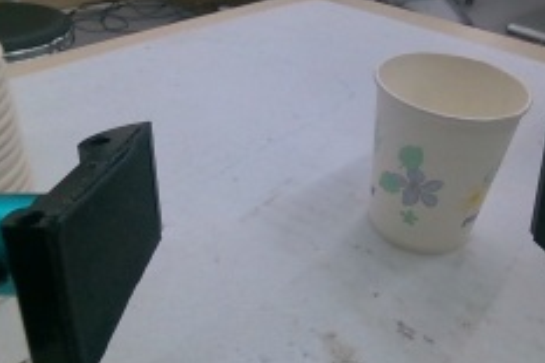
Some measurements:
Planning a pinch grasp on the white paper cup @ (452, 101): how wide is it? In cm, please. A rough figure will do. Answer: 5 centimetres
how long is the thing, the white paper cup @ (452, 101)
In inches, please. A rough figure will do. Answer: 4 inches
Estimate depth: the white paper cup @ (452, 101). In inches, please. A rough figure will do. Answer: 10 inches
